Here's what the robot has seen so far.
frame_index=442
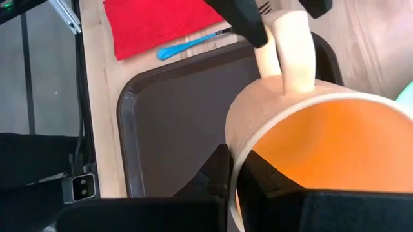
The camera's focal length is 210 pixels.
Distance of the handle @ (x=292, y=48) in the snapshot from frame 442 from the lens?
About 0.080 m.
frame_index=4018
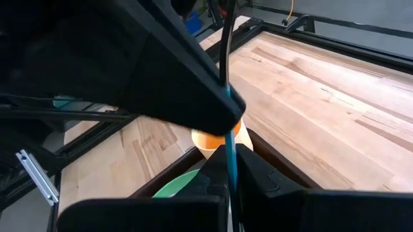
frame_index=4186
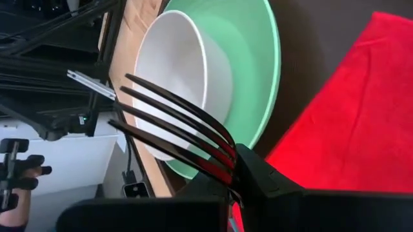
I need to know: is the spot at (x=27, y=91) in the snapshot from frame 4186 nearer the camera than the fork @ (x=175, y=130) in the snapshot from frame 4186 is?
No.
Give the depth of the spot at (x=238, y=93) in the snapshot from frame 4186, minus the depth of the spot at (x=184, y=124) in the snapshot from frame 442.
-0.111 m.
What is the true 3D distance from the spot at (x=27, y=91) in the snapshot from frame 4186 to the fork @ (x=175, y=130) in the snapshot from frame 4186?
About 3.020 m.
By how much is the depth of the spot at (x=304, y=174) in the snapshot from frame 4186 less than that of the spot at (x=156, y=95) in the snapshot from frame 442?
0.191 m.
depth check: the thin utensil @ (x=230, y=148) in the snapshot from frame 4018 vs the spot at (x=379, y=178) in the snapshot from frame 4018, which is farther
The spot at (x=379, y=178) in the snapshot from frame 4018.
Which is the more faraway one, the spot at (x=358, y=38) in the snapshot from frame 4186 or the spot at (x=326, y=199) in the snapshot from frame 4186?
The spot at (x=358, y=38) in the snapshot from frame 4186.
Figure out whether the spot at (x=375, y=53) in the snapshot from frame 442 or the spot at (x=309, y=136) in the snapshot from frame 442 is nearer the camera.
The spot at (x=309, y=136) in the snapshot from frame 442.
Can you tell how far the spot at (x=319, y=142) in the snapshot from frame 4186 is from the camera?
About 0.170 m.
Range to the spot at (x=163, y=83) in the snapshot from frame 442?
About 0.368 m.
